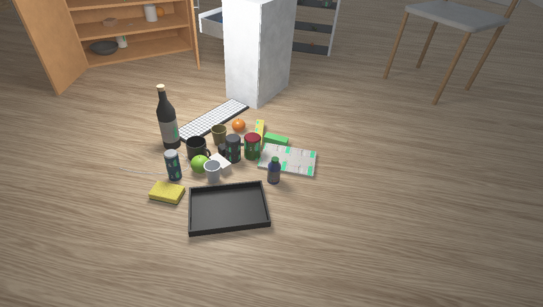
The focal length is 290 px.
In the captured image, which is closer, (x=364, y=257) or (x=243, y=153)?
(x=364, y=257)

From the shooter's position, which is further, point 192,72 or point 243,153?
point 192,72

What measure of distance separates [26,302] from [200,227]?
50.5 centimetres

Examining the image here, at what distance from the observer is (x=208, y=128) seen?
1.439 meters

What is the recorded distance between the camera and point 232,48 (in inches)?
58.56

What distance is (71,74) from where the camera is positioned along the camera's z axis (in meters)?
1.706

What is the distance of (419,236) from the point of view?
1.060 meters

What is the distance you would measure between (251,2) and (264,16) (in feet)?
0.258

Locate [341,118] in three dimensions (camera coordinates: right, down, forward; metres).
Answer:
(0.386, -0.196, 1.617)

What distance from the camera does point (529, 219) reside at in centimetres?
115.0

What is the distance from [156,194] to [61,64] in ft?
3.624

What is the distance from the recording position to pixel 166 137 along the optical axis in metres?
1.282

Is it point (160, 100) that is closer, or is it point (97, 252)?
point (97, 252)

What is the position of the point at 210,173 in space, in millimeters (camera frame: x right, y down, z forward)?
(-235, 78, 1141)

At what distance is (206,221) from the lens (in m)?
1.047

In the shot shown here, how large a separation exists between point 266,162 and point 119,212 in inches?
23.49

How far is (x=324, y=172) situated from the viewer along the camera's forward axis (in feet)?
4.204
